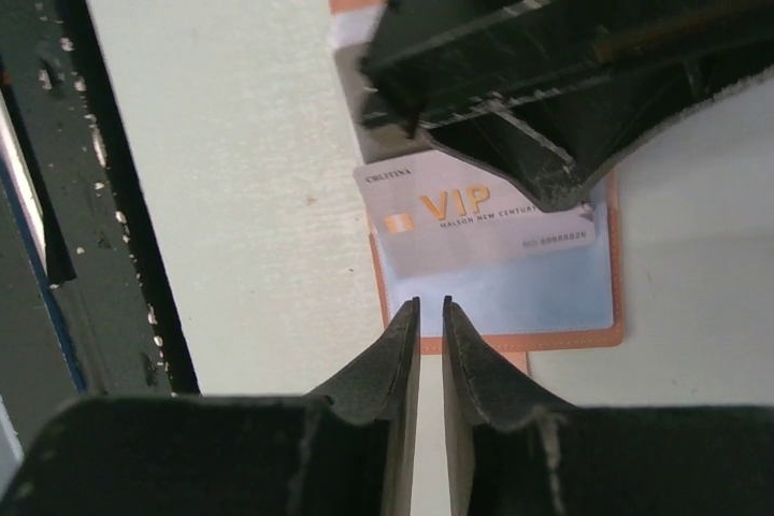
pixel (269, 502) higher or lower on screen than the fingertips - lower
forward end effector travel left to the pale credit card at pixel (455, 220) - 5.2cm
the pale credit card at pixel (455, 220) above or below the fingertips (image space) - above
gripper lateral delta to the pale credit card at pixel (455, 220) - right by 1.0cm
